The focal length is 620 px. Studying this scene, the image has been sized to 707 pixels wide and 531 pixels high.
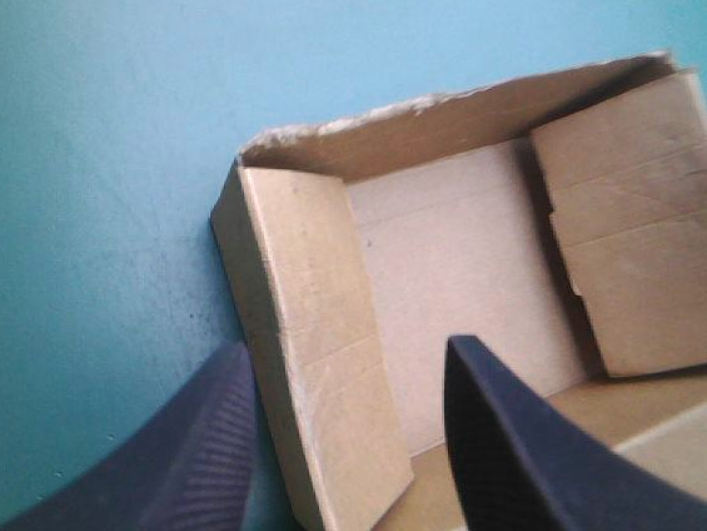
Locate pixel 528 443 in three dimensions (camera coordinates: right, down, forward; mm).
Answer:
(22, 22, 81)

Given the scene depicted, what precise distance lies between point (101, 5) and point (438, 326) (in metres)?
0.296

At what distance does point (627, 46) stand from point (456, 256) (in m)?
0.244

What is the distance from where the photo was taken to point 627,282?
407 mm

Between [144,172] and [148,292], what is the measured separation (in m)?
0.073

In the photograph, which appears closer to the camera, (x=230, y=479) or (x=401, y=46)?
(x=230, y=479)

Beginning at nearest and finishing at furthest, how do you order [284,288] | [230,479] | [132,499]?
[132,499]
[230,479]
[284,288]

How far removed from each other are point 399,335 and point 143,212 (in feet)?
0.585

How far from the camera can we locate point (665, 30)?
20.49 inches

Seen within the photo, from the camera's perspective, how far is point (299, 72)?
41.3 centimetres

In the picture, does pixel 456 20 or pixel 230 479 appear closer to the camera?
pixel 230 479

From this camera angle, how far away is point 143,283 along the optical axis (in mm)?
364

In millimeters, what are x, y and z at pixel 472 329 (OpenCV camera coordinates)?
(80, 43, 425)

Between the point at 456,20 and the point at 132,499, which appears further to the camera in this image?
the point at 456,20

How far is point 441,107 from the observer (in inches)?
12.10

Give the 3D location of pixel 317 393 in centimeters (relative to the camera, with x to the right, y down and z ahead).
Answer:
(-1.7, 5.9, 29.2)

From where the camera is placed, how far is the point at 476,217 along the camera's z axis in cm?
43.8

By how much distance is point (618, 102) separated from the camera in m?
0.386

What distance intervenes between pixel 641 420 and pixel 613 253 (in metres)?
0.111

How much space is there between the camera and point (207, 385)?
0.099 m

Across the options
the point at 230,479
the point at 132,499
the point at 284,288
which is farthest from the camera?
the point at 284,288

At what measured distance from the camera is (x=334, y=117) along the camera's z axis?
0.416 meters

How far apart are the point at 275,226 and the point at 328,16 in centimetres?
20.9
